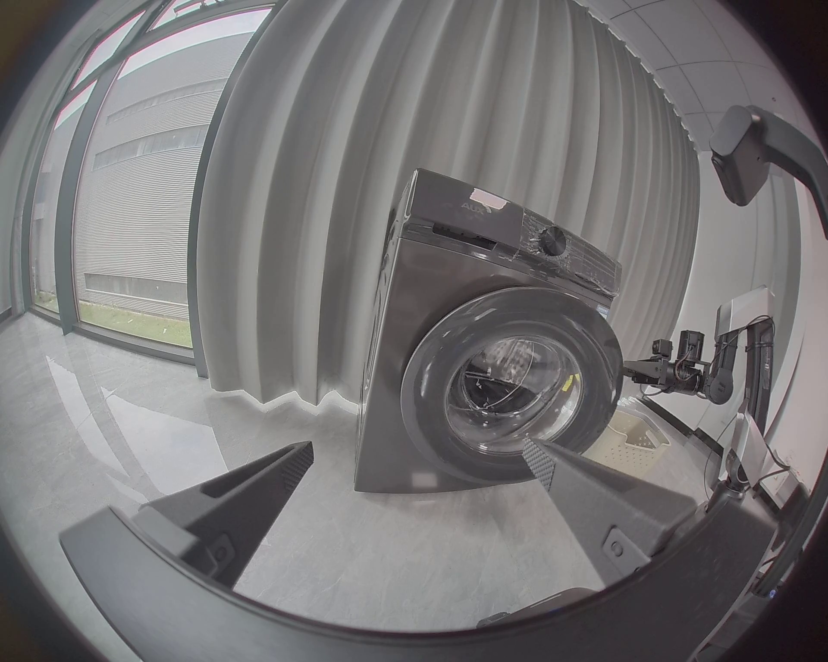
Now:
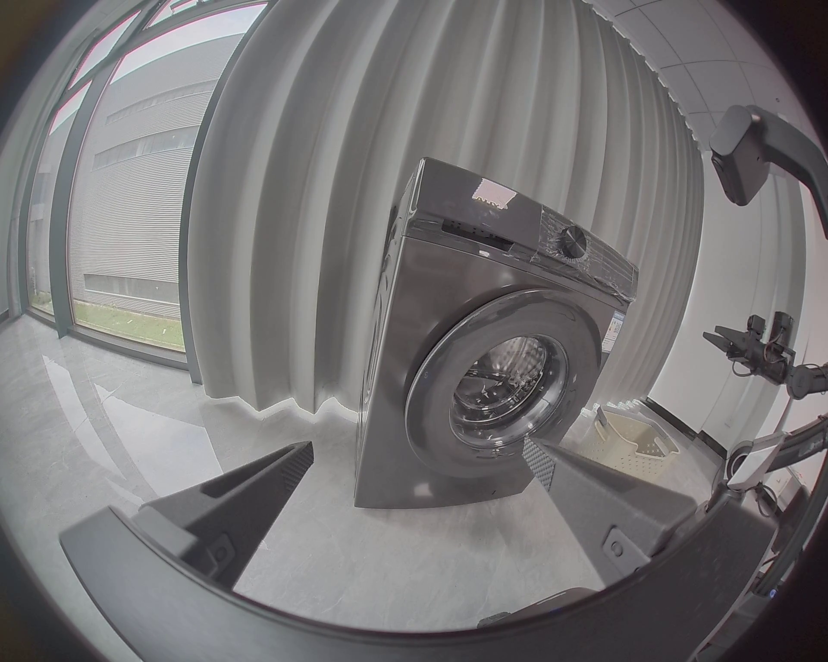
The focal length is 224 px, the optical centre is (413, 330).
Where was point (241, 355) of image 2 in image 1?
[247, 349]
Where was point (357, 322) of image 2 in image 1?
[358, 318]
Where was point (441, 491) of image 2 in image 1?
[439, 480]
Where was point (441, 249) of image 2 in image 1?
[433, 249]
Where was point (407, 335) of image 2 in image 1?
[404, 325]
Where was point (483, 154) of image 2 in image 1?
[477, 158]
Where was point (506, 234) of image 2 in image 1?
[490, 235]
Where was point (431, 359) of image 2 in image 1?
[425, 347]
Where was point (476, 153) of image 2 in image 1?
[470, 157]
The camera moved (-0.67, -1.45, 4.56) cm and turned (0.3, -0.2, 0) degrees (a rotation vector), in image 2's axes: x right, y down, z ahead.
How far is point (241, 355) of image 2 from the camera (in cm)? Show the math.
Match in image 1: (247, 349)
Lens distortion: too large to triangulate
Depth by eye ≈ 68.2 cm
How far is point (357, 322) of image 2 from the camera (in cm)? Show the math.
Match in image 1: (358, 318)
Lens distortion: small
Corrected for the turn = (358, 318) rotated by (-0.3, 0.2, 0) degrees = (359, 319)
Shift in y = 319 - 322 = -3 px, too small to triangulate
Depth by eye ≈ 77.0 cm
